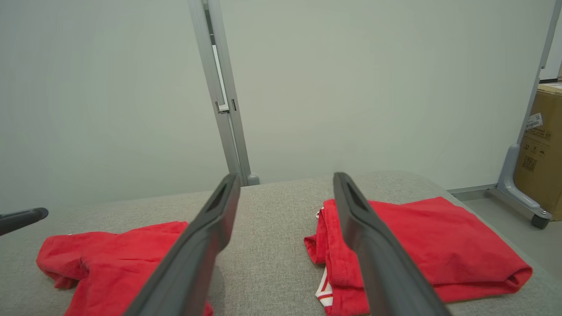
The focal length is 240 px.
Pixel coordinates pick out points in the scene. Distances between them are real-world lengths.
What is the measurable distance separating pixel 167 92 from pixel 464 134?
3.068ft

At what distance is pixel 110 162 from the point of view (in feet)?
2.297

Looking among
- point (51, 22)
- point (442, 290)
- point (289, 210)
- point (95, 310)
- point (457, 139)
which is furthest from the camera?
point (457, 139)

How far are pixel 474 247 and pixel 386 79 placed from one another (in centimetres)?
54.4

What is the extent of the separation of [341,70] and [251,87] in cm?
25.3

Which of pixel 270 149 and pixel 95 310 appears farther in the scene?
pixel 270 149

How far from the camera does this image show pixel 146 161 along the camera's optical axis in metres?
0.713

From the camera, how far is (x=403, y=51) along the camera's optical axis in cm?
64.3

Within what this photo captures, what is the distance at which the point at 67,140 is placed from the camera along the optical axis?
2.163ft

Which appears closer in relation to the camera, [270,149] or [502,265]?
[502,265]

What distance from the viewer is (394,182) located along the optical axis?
17.90 inches

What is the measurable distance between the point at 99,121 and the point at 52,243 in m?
0.481

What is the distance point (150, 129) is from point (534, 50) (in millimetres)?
1153

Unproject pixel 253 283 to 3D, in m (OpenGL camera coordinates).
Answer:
(-0.030, -0.141, -0.261)

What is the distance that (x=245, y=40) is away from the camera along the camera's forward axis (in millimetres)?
602

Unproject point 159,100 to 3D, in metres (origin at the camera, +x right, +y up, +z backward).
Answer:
(-0.340, 0.161, -0.650)

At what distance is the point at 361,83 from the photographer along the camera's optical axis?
2.200 ft

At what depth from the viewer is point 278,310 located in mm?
233

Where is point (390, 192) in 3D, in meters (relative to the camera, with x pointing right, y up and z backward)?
(0.195, -0.061, -0.418)

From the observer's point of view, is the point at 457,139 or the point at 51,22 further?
the point at 457,139

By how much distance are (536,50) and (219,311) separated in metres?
1.036

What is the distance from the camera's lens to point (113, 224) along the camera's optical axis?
389mm

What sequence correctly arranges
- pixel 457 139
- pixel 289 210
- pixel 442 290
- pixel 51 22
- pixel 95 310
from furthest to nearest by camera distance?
pixel 457 139
pixel 51 22
pixel 289 210
pixel 442 290
pixel 95 310
